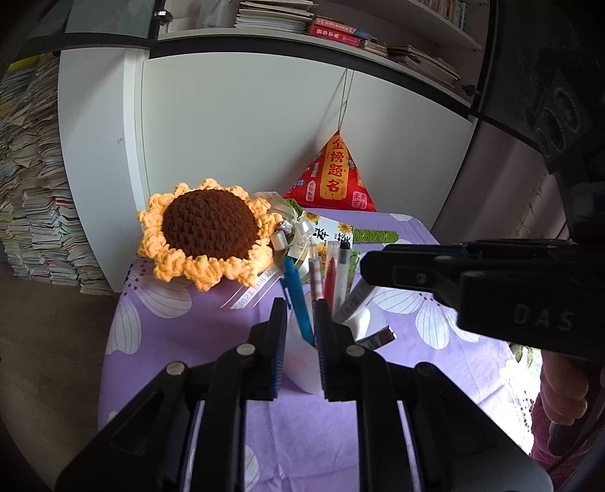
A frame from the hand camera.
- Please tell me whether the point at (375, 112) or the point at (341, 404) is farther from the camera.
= point at (375, 112)
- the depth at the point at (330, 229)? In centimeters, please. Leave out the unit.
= 36.4
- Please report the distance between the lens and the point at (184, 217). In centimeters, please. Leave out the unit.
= 25.5
